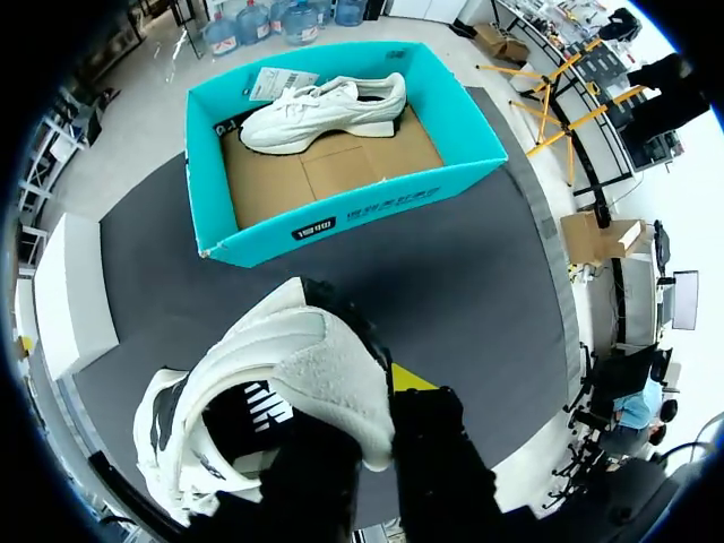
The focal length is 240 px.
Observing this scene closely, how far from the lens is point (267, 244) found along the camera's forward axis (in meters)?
0.266

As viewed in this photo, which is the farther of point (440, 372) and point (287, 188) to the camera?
point (440, 372)

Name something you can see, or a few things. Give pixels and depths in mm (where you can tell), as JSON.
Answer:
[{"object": "held sneaker", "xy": [273, 386]}, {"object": "paper tag", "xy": [284, 79]}, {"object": "teal shoebox", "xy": [352, 208], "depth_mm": 268}]

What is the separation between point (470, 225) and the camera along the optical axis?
0.425m

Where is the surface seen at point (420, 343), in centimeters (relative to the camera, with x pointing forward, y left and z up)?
(39.5, -7.1, -11.2)

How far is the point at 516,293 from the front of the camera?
1.457 ft

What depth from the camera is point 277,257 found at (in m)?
0.353

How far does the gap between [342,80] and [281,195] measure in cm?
21.7

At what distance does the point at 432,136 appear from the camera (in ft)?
1.297

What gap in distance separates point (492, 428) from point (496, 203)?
509 mm

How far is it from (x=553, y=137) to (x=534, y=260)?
57.57 inches

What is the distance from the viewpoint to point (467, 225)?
16.67 inches

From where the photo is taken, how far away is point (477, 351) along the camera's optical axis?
0.419 meters

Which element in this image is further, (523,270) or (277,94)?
(523,270)

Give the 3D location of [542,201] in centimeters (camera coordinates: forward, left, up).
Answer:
(48.0, -41.7, 19.5)

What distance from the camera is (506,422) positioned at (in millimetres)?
436

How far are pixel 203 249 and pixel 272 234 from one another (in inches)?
3.13

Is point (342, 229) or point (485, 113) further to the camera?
point (485, 113)
